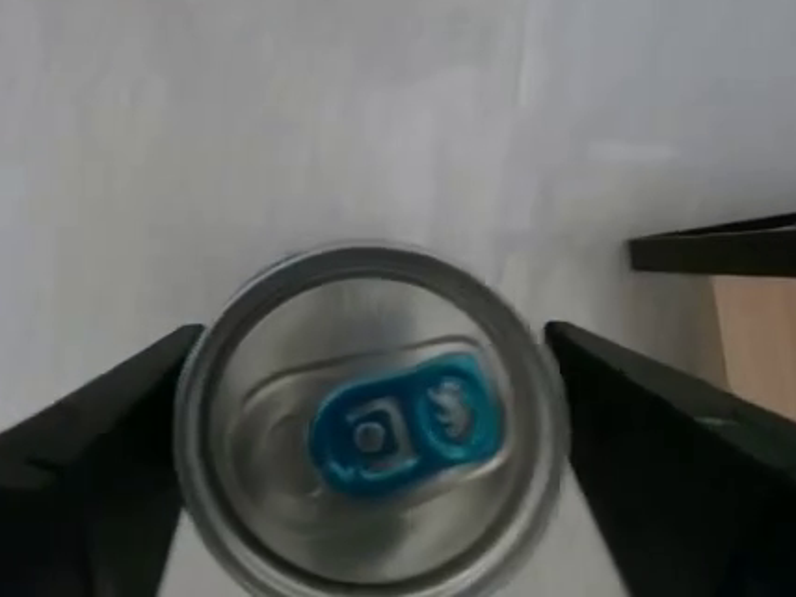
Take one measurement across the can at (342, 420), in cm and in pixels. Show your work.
Actual size: about 5.3 cm
Edge pixels: (175, 420), (566, 420)
Size in the image = 566 - 175 = 391 px
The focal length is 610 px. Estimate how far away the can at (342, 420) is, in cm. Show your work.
Distance = focal length * actual size / size in the image = 610 * 5.3 / 391 = 8.3 cm
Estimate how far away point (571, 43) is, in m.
0.210
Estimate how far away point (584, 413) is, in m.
0.092
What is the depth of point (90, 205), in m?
0.215
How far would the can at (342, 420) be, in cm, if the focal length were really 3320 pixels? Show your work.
Distance = focal length * actual size / size in the image = 3320 * 5.3 / 391 = 45.0 cm
